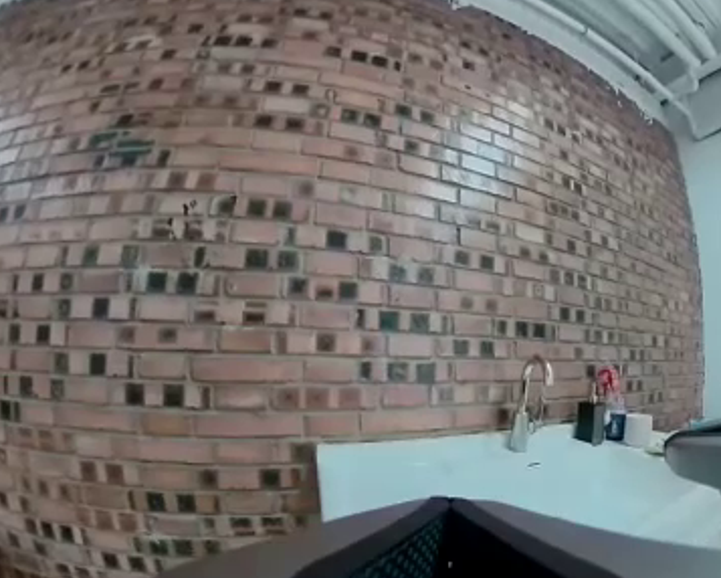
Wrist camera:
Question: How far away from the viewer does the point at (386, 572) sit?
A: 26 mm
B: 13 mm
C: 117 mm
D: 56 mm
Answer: D

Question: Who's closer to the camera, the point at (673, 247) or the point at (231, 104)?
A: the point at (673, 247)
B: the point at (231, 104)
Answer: B

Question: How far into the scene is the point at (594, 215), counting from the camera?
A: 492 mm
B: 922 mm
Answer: B

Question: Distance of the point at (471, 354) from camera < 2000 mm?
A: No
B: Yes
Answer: B

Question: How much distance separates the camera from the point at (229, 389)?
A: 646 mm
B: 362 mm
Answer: A

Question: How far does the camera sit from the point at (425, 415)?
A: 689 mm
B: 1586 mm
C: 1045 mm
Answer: A

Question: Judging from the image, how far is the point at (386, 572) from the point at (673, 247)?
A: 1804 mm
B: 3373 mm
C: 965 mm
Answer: A

